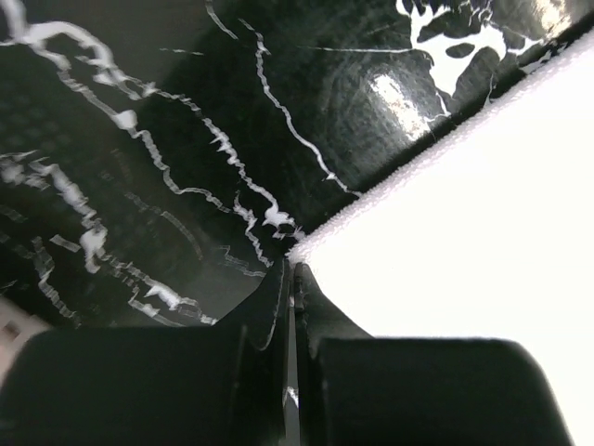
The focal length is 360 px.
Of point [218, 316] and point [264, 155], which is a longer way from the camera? point [218, 316]
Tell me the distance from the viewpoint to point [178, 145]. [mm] 141mm
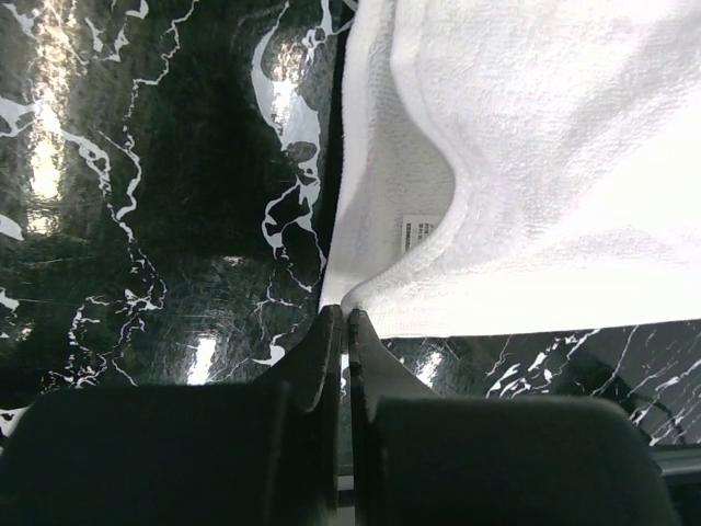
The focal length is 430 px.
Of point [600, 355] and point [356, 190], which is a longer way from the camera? point [600, 355]
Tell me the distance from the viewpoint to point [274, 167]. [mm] 137mm
